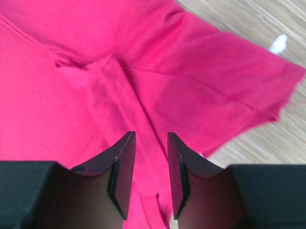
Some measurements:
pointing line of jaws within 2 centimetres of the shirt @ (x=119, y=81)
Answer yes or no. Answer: No
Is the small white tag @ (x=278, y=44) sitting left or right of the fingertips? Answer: Right, no doubt.
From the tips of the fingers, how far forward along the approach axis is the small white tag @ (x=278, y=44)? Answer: Close to 8.7 centimetres.
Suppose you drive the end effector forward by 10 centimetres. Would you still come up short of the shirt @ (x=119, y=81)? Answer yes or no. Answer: No
